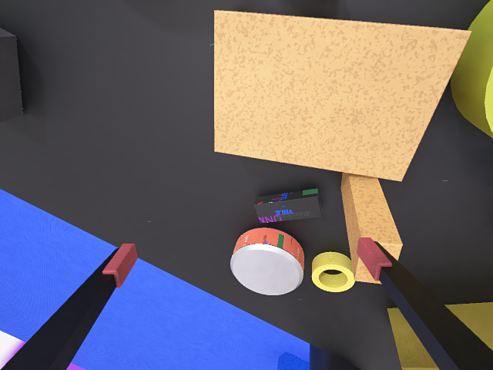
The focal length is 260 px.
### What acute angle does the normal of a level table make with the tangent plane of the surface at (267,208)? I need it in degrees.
90

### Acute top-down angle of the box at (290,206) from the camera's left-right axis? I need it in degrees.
18

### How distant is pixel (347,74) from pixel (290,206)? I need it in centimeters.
14

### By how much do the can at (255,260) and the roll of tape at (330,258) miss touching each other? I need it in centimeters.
1

